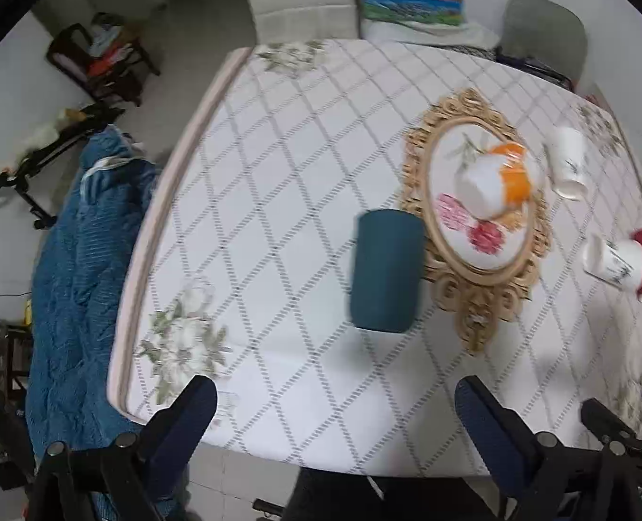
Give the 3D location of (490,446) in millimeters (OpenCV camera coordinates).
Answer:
(54, 59, 67)

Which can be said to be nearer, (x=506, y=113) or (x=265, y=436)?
(x=265, y=436)

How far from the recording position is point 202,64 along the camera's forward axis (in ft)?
5.38

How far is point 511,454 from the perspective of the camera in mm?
55

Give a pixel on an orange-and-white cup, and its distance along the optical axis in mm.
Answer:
(499, 179), 253 mm

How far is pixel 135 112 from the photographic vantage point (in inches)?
62.77

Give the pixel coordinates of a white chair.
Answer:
[304,3]

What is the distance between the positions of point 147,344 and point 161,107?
74.10 inches

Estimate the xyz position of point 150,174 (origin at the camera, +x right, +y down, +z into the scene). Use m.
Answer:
(-0.548, -0.289, 0.797)

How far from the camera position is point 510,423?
6.4cm

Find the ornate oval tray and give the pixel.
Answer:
[442,255]

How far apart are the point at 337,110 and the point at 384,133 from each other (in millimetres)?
79

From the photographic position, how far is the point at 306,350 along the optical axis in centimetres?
29.0

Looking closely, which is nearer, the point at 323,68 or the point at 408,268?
the point at 408,268

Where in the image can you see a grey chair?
(546, 31)

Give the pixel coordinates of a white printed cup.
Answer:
[614,264]

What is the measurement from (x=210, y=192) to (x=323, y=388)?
0.28 meters

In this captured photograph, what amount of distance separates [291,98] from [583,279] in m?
0.50

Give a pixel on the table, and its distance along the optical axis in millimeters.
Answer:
(285, 207), 343 millimeters

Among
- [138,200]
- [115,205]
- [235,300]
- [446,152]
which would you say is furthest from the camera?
[138,200]

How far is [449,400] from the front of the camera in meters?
0.26

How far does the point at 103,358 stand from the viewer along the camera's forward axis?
68.4 centimetres

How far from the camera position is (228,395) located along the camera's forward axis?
11.19 inches
